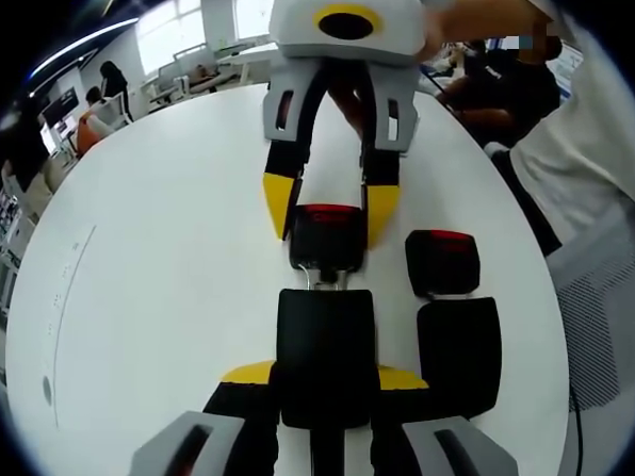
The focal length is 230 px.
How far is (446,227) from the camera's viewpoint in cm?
17.6

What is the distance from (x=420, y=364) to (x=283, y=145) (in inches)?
6.49

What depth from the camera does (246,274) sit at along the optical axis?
0.499ft

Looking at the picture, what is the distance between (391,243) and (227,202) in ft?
0.482

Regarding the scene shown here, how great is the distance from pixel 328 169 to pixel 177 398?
0.767 ft

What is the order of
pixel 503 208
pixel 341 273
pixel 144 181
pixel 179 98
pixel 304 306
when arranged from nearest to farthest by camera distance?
pixel 304 306, pixel 341 273, pixel 503 208, pixel 144 181, pixel 179 98

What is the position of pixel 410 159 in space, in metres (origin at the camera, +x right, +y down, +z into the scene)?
(0.107, -0.094, 0.236)

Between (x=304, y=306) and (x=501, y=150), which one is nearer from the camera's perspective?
(x=304, y=306)

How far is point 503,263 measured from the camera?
0.154 m

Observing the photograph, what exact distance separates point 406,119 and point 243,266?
14.9 centimetres

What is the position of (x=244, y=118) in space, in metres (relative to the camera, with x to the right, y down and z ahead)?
(-0.115, -0.192, 0.309)

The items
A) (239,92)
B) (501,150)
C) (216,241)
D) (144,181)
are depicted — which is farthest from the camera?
(501,150)

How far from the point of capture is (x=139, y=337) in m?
0.120

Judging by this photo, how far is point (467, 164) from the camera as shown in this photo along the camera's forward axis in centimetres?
24.1

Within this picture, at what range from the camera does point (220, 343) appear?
123 millimetres

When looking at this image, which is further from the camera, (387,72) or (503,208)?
(503,208)

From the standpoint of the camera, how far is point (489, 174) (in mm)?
234

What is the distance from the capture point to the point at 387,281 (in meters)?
0.148

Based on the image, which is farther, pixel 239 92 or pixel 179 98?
pixel 179 98

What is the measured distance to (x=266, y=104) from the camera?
0.423 feet

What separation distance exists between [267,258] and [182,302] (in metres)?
0.073

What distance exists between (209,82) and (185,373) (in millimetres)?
2398

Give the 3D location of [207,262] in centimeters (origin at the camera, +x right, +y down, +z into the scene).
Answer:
(-8.5, 1.7, 15.8)
